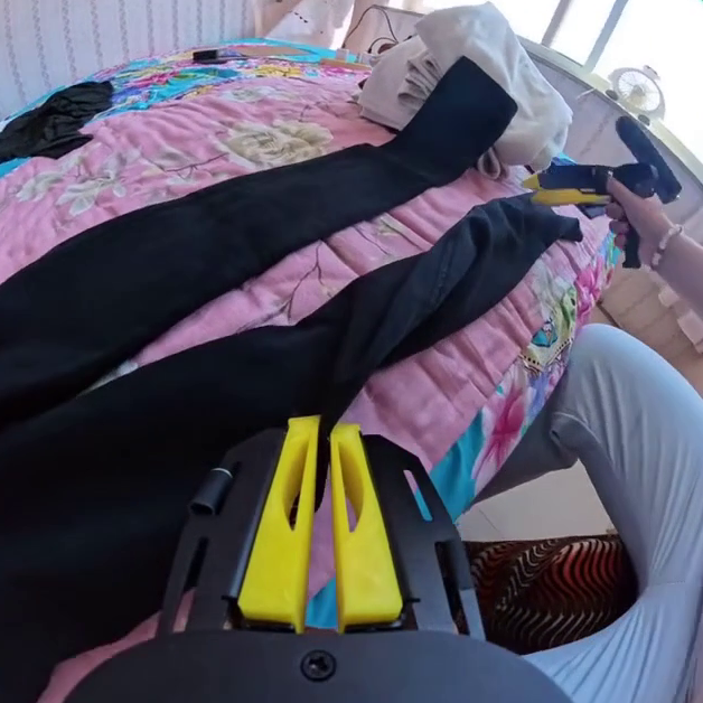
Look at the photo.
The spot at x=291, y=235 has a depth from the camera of thirty centimetres.
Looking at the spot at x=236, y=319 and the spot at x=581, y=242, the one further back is the spot at x=581, y=242.
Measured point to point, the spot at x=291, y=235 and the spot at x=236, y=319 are eleven centimetres apart.
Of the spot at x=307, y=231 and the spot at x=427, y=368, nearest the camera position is the spot at x=427, y=368.
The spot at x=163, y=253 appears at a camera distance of twenty-five centimetres.
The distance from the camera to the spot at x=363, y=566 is six centimetres.
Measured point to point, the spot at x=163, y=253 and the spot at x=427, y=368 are twenty-five centimetres apart.
